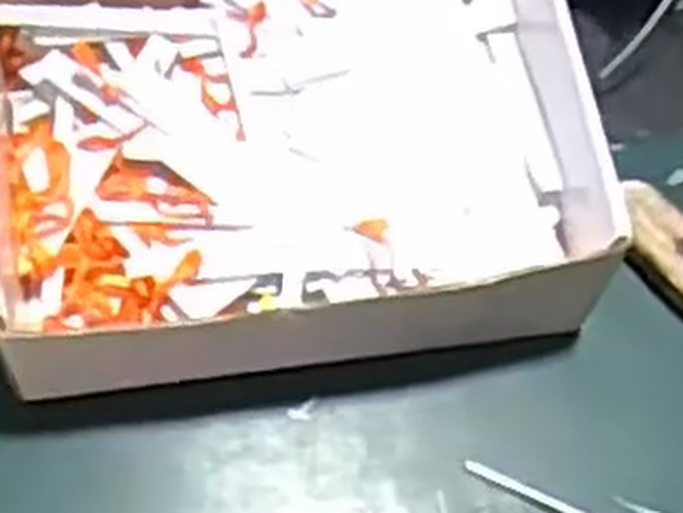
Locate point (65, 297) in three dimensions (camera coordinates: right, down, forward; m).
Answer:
(-0.113, 0.017, 0.533)

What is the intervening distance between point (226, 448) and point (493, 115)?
7.15 inches

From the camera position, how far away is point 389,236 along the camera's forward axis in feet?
1.778

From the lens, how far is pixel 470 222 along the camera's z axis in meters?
0.547

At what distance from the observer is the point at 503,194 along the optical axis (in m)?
0.553

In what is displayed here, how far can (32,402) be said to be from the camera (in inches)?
20.60

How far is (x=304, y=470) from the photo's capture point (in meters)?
0.532

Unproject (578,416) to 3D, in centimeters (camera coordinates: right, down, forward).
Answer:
(9.9, 6.7, 55.3)

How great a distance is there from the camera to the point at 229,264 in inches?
20.95

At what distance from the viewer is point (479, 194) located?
0.549 m

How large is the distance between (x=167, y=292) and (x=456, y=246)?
121mm

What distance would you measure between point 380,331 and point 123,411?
114 millimetres

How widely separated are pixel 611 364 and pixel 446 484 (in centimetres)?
9.1

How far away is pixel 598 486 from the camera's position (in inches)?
21.47

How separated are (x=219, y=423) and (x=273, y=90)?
0.466ft

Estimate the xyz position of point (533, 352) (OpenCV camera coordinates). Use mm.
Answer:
(82, 41, 567)

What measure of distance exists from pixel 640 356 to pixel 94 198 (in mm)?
239

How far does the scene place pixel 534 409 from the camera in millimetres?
552
